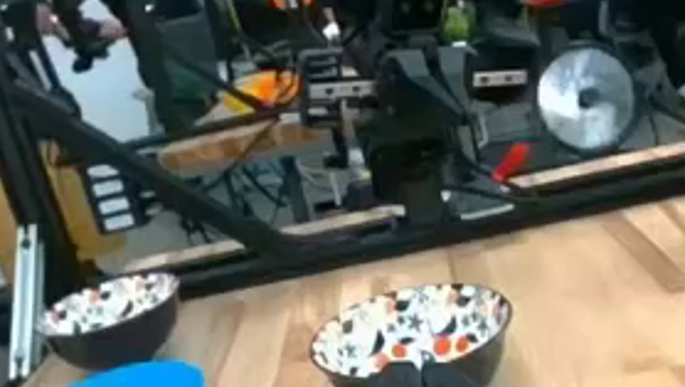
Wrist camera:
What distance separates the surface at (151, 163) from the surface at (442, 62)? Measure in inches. Roughly 12.5 in.
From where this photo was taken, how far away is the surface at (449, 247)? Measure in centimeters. Roughly 75.9 cm.
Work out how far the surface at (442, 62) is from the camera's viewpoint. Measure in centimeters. Roughly 61.7 cm.
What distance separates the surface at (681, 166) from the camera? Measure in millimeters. Roughly 787 mm.
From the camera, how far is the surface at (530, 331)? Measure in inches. Roughly 21.7 in.
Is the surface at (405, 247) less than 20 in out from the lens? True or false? False.
